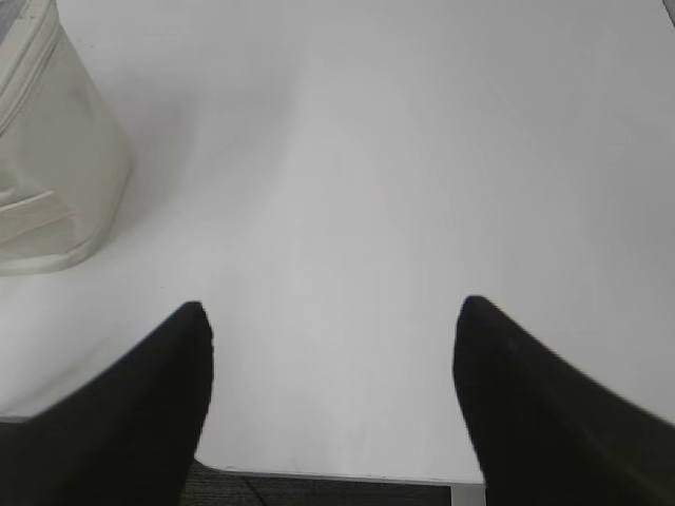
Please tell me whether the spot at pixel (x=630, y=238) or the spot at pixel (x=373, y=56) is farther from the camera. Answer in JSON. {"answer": "spot at pixel (x=373, y=56)"}
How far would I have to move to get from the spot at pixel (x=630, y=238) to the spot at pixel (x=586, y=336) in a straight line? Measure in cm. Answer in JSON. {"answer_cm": 9.1}
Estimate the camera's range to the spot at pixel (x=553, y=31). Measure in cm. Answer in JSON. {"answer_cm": 51.6}
